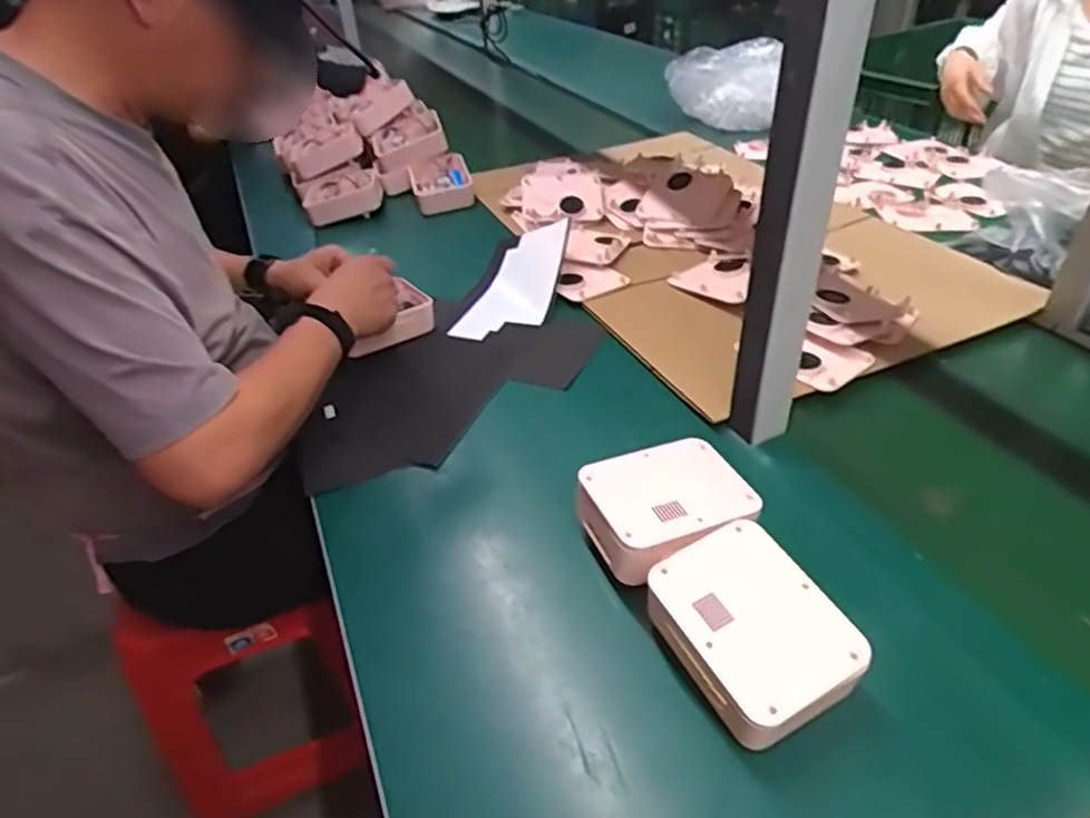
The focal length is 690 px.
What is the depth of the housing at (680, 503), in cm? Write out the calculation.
Endpoints: (591, 541), (729, 463)
Physical size ≈ 13.1 cm
Apparent size = √((729 - 591)² + (541 - 463)²) = 159 px
Distance from the camera = focal length × physical size / apparent size = 690 × 13.1 / 159 = 56.8 cm
